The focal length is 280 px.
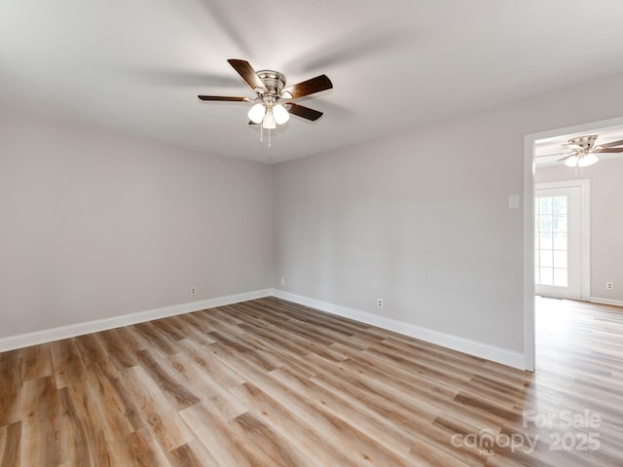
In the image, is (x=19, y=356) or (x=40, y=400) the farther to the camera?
(x=19, y=356)

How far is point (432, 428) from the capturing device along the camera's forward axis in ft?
6.10

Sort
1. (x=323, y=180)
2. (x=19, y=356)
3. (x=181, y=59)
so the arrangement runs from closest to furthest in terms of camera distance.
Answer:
(x=181, y=59)
(x=19, y=356)
(x=323, y=180)

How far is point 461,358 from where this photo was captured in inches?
112

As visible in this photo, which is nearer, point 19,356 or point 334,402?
point 334,402

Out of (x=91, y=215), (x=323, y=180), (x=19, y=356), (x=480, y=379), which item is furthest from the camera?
(x=323, y=180)

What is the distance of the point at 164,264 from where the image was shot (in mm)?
4141

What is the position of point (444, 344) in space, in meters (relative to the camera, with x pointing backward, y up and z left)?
(-3.13, -1.26, -1.51)

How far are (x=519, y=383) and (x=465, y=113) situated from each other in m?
2.65

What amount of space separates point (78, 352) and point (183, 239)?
6.13 ft

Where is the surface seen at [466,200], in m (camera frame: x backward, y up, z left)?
(-3.00, 0.35, -1.68)

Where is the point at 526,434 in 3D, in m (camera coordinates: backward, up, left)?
(-1.80, -1.31, -1.40)

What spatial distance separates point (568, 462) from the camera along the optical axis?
1.58 metres

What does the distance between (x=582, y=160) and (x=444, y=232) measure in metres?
2.38

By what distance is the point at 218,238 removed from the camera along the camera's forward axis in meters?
4.73

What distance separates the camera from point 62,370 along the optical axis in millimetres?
2607

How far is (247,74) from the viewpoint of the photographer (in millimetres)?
1782

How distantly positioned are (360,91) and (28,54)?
254 centimetres

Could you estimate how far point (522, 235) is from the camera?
2639mm

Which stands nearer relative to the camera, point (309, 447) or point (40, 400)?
point (309, 447)

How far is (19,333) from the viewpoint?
121 inches

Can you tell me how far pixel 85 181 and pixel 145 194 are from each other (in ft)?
2.22

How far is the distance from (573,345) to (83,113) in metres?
6.04
